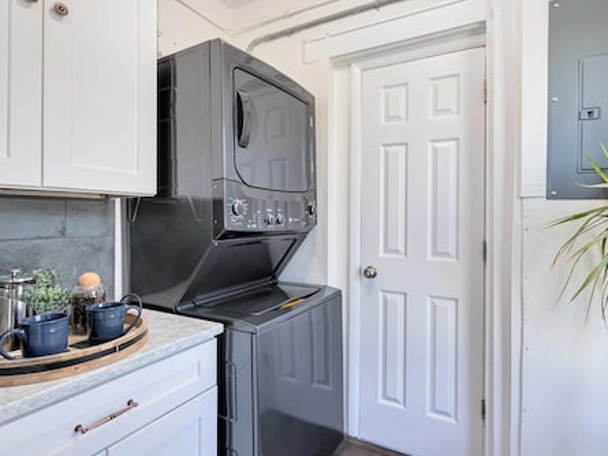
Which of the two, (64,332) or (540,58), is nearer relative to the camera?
(64,332)

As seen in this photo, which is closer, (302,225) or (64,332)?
(64,332)

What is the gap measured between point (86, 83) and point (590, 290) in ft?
6.67

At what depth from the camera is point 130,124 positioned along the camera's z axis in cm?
144

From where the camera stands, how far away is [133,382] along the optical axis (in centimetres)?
111

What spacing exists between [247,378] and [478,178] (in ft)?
4.67

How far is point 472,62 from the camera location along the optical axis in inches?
70.0

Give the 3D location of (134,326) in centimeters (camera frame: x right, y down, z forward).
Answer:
(-55, 32, 124)

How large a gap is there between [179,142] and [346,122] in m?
1.02

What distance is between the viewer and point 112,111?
54.0 inches

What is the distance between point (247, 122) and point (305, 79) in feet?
2.78

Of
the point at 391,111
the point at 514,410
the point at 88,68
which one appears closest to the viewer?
the point at 88,68

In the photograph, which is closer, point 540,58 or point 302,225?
point 540,58

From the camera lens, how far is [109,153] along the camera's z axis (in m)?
1.38

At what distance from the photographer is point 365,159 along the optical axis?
211 centimetres

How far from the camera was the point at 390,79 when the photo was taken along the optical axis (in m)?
2.01

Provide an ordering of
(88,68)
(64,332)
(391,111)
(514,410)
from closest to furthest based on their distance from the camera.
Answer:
1. (64,332)
2. (88,68)
3. (514,410)
4. (391,111)

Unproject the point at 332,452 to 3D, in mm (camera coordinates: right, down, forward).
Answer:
(158, 1165, 1914)

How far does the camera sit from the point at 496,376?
1662 millimetres

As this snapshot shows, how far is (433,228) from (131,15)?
1671mm

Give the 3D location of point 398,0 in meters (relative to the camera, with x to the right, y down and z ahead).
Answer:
(0.51, -1.22, 1.87)

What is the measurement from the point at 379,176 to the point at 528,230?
2.76ft

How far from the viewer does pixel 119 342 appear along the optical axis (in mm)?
1119
